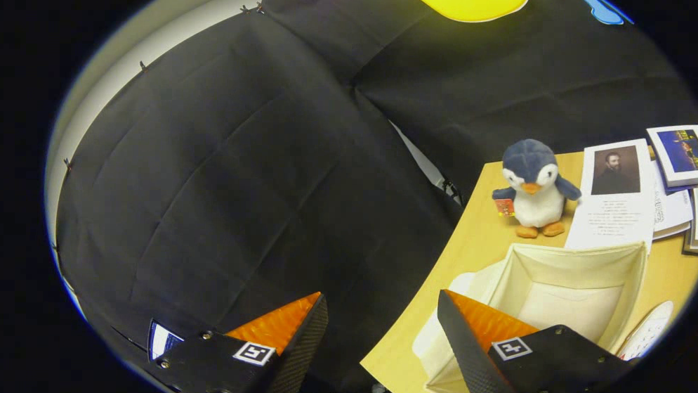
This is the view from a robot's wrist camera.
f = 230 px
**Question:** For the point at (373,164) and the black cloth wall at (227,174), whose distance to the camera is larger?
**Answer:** the point at (373,164)

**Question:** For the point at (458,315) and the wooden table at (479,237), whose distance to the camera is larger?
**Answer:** the wooden table at (479,237)

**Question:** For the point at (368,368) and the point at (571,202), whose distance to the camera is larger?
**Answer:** the point at (368,368)

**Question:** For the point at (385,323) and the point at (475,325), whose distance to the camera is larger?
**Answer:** the point at (385,323)

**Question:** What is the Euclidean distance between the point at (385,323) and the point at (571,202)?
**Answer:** approx. 36.6 inches

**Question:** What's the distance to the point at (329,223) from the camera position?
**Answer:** approx. 32.8 inches

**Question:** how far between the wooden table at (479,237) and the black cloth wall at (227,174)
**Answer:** approx. 31.0 inches

